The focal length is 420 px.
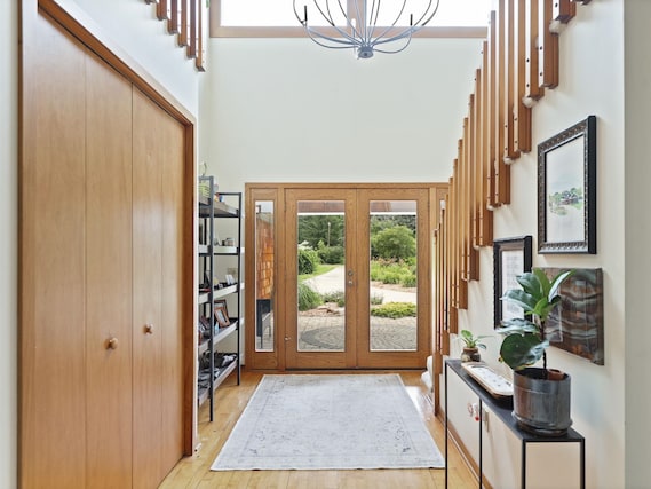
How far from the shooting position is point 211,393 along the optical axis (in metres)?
3.18

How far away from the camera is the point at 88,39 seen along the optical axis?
5.23 feet

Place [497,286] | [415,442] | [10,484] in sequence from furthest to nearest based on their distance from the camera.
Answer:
1. [415,442]
2. [497,286]
3. [10,484]

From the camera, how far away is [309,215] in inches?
180

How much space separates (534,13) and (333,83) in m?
2.98

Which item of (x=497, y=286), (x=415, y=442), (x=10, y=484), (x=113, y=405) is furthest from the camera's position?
(x=415, y=442)

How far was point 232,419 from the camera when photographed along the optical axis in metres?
3.24

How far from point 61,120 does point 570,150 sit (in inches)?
71.4

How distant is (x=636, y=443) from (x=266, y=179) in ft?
12.8

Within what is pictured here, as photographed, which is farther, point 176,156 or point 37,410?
point 176,156

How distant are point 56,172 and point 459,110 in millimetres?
4048

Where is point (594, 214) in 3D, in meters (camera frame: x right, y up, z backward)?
(0.90, 0.10, -1.38)

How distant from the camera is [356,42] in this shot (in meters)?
2.24

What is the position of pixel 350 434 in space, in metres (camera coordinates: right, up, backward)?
(0.18, -1.31, -2.90)

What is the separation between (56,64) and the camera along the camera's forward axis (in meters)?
1.44

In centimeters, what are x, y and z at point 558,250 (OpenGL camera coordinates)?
(89, -2, -157)

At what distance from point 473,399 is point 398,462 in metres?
0.59

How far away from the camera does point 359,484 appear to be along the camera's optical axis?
2.31 metres

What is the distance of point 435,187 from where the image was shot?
4484 millimetres

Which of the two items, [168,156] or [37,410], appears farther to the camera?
[168,156]

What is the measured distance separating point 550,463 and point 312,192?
3.40 m

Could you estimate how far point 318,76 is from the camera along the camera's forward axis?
4543 mm

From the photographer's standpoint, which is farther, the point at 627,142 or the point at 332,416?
the point at 332,416
